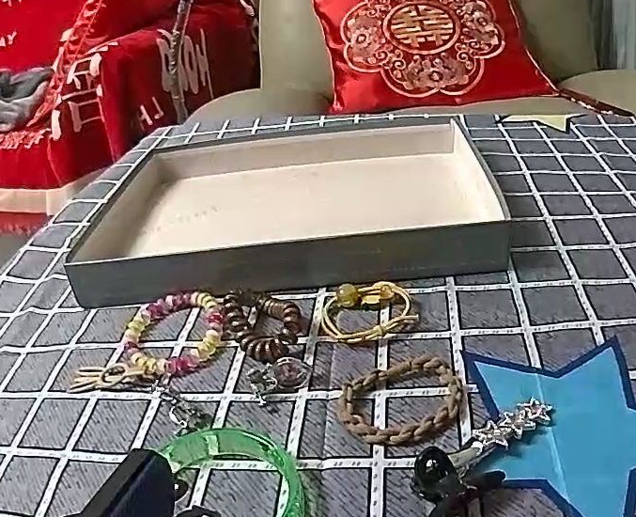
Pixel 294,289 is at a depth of 14.2 inches.
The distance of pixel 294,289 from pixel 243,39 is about 53.1 inches.
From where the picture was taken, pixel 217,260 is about 13.8 inches away.
